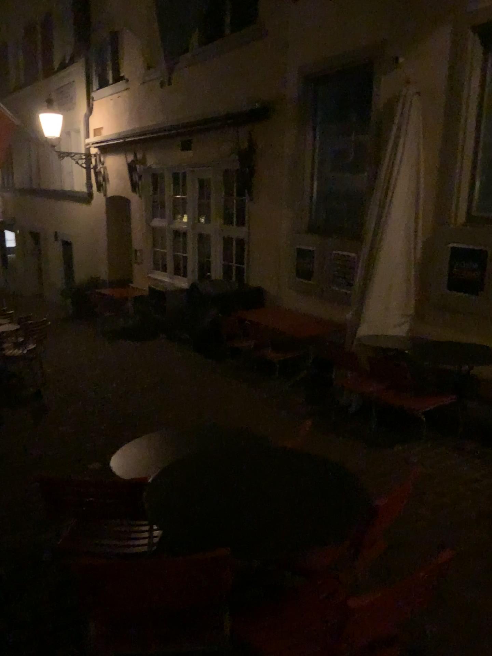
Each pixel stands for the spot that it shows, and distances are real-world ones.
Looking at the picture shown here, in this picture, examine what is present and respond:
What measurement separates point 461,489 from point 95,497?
2.41 m

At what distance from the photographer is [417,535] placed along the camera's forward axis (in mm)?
3023

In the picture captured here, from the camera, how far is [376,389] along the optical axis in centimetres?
421

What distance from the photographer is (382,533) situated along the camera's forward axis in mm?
1957

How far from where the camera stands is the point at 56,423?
490 cm

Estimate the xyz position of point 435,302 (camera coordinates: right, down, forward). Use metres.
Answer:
(1.70, -0.16, 4.89)

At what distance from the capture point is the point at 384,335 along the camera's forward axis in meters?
5.00

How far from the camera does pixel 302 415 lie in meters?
4.91

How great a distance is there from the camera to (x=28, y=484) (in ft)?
11.8

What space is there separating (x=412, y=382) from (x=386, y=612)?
3361 millimetres

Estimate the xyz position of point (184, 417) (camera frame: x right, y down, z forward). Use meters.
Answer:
(-0.55, 0.88, 4.99)

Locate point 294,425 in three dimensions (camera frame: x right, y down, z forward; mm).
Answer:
(425, 893, 4676)

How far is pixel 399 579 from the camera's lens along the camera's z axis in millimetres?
2594

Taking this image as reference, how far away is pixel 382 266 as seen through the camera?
494 centimetres
